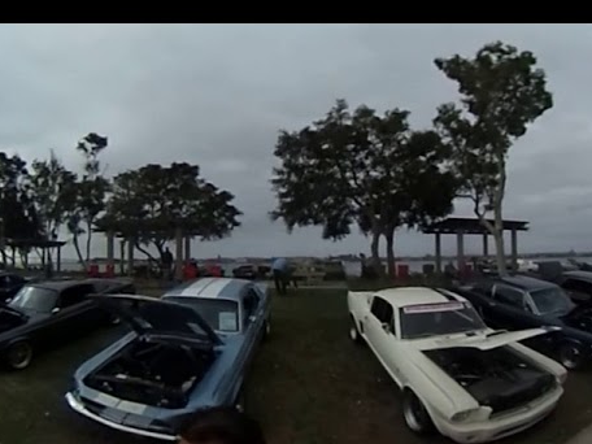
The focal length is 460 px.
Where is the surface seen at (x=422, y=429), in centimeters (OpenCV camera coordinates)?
(106, 175, 386)

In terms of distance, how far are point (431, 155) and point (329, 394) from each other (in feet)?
36.6

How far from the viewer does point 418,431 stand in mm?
3871

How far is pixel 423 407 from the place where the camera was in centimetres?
382

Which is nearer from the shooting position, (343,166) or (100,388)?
(100,388)

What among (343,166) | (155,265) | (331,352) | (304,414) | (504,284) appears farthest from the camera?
(343,166)

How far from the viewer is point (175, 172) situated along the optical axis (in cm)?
1316

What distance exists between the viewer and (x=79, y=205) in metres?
16.0

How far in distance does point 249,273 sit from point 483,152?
7.71 metres

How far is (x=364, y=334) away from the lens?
19.1ft

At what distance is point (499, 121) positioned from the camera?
1317 centimetres

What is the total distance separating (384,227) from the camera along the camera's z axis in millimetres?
16354

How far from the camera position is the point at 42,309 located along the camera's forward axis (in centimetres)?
571

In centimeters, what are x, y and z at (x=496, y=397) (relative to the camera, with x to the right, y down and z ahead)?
(158, 139, 368)

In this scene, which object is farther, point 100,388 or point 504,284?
point 504,284

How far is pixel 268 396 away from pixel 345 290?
6212 mm

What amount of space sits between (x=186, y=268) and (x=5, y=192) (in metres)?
9.65

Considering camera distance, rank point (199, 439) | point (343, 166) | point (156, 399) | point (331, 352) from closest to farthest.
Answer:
1. point (199, 439)
2. point (156, 399)
3. point (331, 352)
4. point (343, 166)

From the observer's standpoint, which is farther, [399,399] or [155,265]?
[155,265]

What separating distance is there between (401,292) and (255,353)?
6.27 ft

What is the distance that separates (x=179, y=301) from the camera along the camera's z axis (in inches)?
206

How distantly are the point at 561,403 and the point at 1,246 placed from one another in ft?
65.4

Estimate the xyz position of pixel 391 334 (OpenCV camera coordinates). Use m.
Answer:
(1.01, 1.20, 4.92)
